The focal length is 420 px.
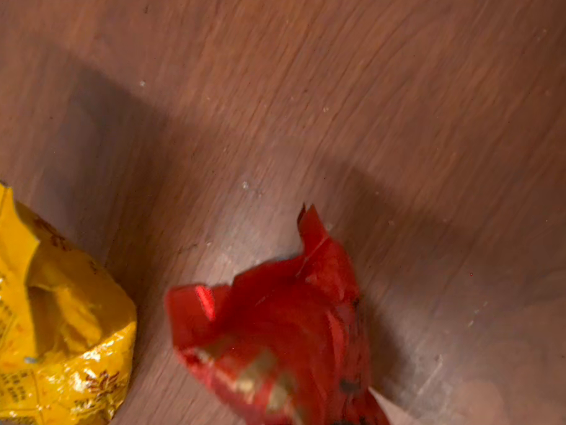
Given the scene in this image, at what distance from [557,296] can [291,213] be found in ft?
0.30

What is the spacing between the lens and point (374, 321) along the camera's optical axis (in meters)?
0.14

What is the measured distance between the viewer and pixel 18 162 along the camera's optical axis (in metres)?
0.17

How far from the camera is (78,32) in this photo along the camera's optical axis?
152 millimetres

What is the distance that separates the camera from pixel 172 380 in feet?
0.55

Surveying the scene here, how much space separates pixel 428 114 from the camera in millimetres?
130

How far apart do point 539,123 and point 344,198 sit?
6.4cm

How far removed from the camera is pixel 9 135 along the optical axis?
16.4 centimetres

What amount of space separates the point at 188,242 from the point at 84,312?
47 millimetres

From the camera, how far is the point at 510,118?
12.4 centimetres

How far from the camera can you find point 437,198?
0.13 metres

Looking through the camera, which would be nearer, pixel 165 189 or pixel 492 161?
pixel 492 161

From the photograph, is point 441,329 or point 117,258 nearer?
point 441,329

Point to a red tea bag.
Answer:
(287,331)

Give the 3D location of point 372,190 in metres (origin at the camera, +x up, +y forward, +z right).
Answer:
(0.007, 0.137, 0.030)

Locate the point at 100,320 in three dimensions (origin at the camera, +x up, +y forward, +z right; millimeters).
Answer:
(-28, 118, -49)

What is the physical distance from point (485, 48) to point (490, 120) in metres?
0.02
